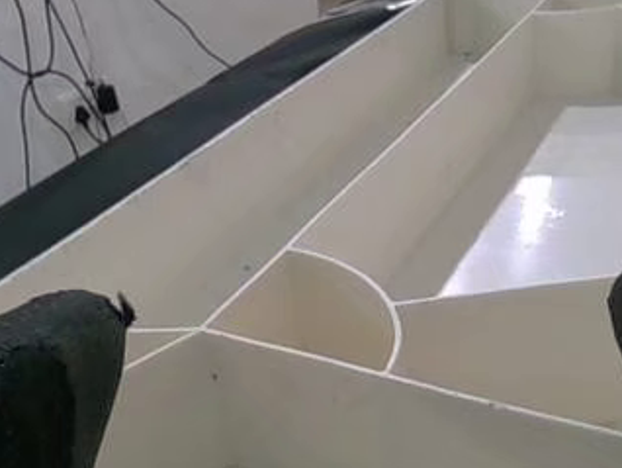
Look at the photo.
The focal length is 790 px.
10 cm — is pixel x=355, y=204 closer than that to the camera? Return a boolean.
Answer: False
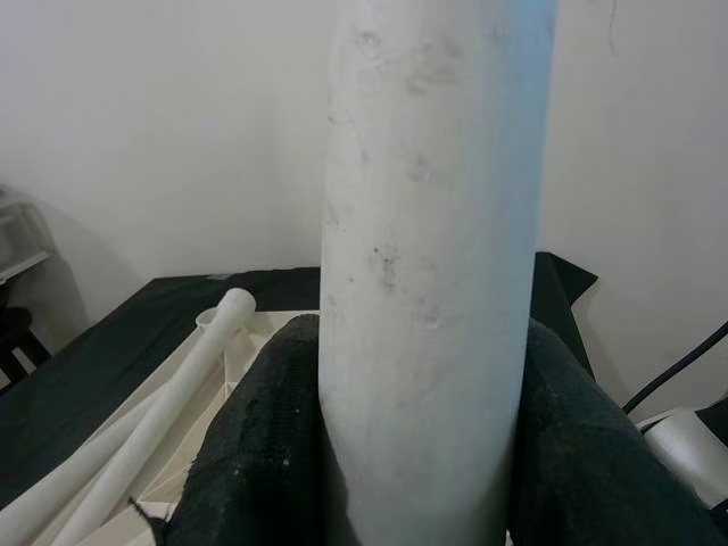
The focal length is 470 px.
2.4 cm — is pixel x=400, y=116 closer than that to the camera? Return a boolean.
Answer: False
